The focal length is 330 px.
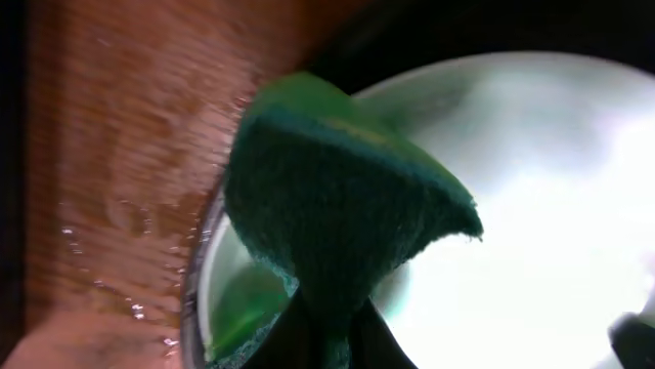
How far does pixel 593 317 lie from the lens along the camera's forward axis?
14.4cm

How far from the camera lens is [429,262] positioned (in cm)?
13.3

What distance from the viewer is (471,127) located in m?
0.109

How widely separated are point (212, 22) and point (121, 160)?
59 mm

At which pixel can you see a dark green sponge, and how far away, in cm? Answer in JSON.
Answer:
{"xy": [338, 195], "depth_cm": 8.1}

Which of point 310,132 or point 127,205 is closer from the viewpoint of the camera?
point 310,132

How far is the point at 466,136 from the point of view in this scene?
0.110 metres

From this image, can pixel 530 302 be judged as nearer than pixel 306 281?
No

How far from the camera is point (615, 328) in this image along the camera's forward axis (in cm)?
14.2

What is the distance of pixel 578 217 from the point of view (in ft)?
0.413

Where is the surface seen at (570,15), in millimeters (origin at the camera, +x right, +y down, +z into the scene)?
(74, -52, 101)

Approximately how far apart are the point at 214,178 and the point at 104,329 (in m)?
0.099

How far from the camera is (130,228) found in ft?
0.429

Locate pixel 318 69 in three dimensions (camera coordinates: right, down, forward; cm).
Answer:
(-0.4, -3.7, 10.6)

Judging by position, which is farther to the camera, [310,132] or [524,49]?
[524,49]

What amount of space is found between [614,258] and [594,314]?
0.028m

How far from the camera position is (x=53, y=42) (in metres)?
0.101

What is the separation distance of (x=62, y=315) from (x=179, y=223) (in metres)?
0.079
